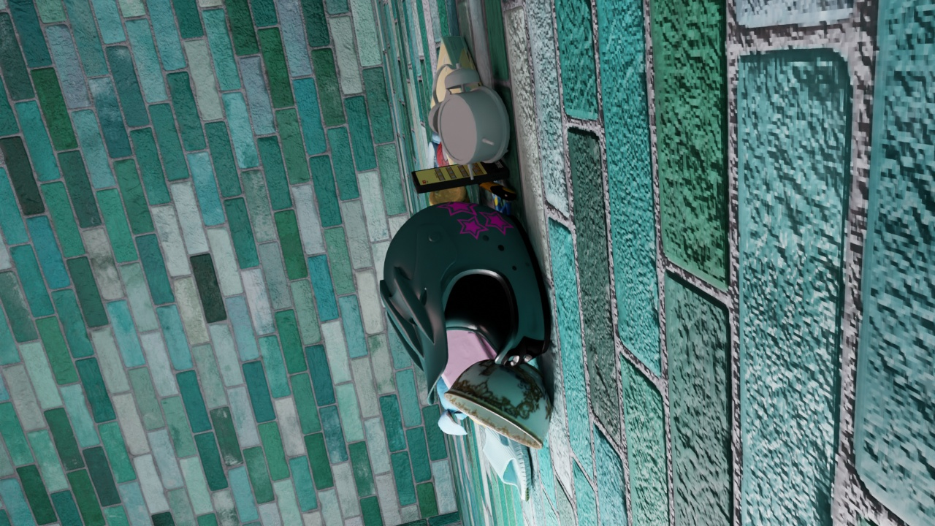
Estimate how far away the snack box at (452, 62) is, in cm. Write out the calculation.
Edges: (452, 35), (436, 134)
True size ≈ 16.1 cm
Size in the image = √((452 - 436)² + (134 - 35)²) = 100 px
Focal length ≈ 670 px
Distance from the camera = focal length · true size / size in the image = 670 · 16.1 / 100 = 107.9 cm
